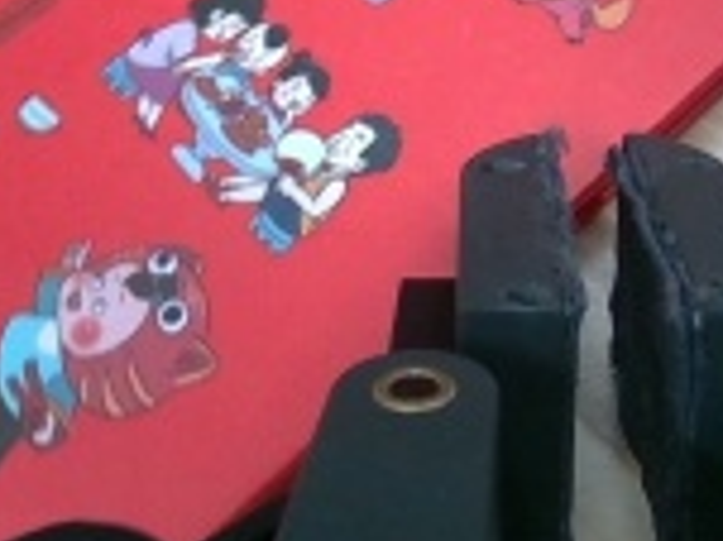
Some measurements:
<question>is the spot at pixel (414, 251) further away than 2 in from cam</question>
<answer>Yes</answer>
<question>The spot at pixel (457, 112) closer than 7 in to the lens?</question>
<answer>Yes</answer>
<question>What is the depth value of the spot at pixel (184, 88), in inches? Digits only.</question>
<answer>4.4</answer>
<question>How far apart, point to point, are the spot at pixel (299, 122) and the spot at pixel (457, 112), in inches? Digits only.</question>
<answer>0.6</answer>
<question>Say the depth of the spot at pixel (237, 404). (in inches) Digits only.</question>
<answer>3.8</answer>
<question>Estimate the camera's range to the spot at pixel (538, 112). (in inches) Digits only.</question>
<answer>3.9</answer>
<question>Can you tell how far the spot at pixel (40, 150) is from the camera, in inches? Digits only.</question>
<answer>4.4</answer>
